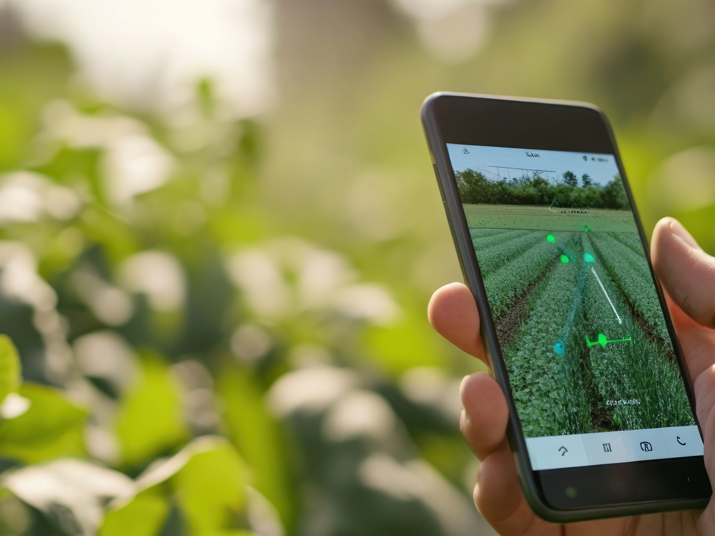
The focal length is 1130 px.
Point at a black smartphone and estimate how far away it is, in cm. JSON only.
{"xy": [567, 307], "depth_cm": 42.5}
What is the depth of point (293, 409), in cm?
51.7
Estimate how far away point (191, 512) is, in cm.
36.7
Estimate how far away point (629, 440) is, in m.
0.414
